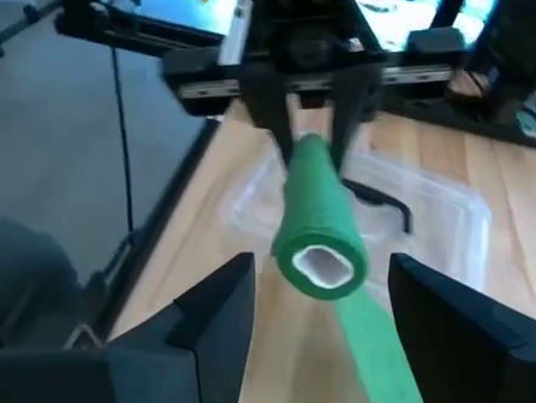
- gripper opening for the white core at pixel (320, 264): 2 cm
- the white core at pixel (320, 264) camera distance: 14 cm
